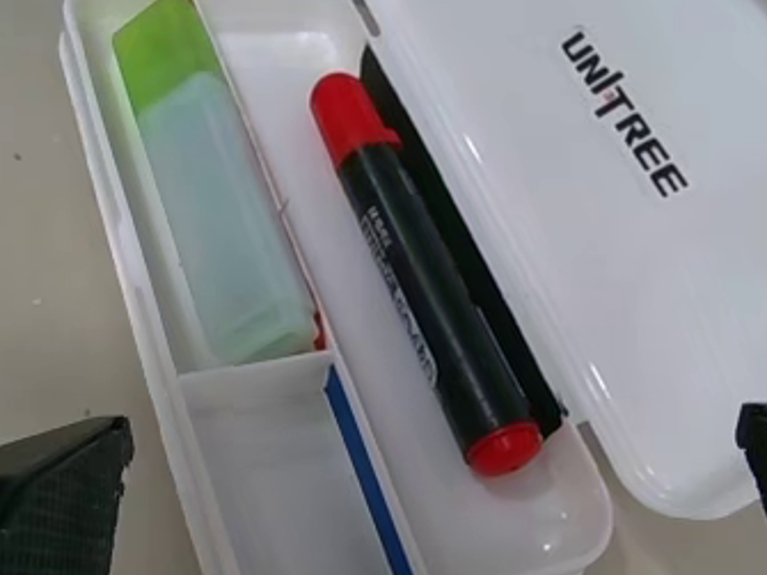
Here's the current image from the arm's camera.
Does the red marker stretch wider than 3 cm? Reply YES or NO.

NO.

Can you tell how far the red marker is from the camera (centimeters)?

19.7 cm.

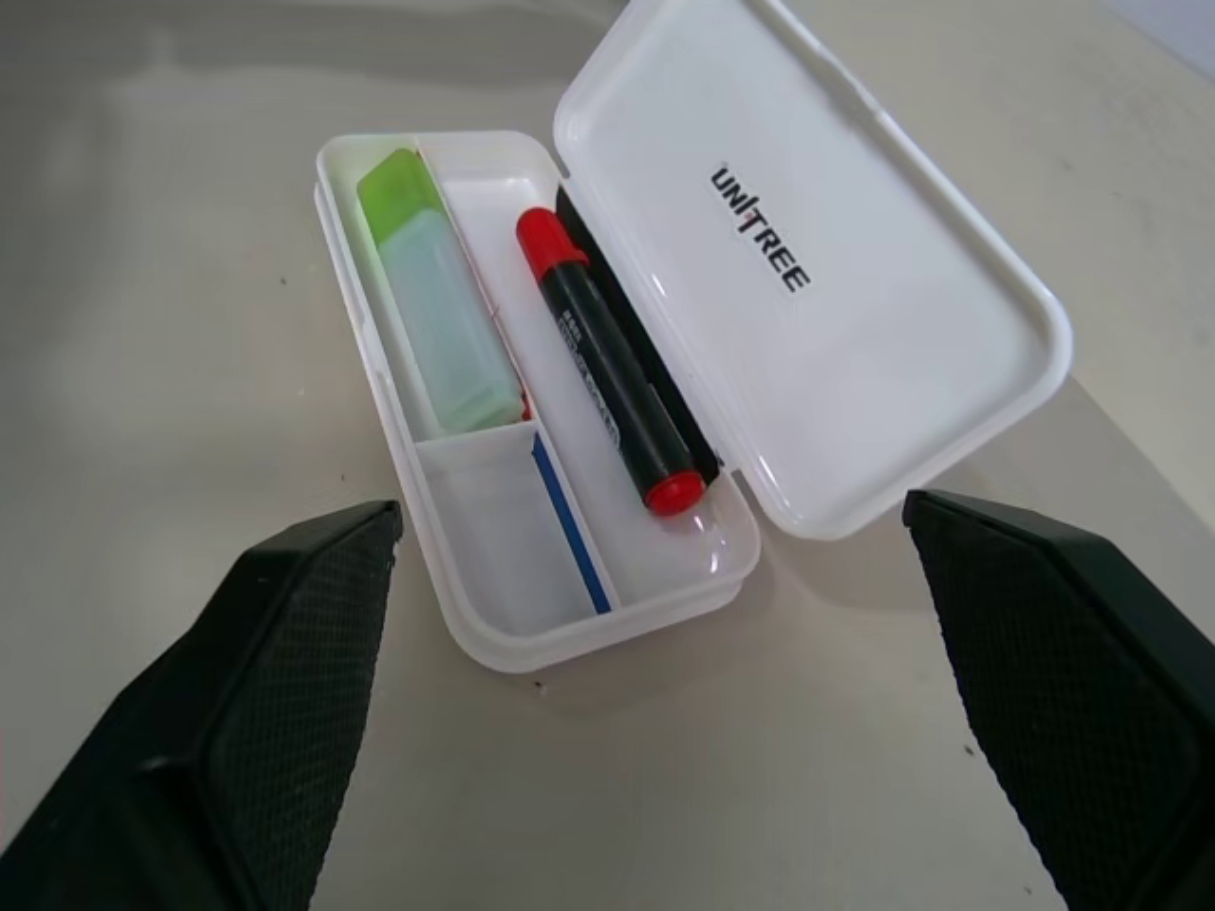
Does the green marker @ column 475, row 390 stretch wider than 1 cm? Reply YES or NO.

YES.

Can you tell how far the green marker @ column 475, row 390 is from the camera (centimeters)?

20.7 cm.

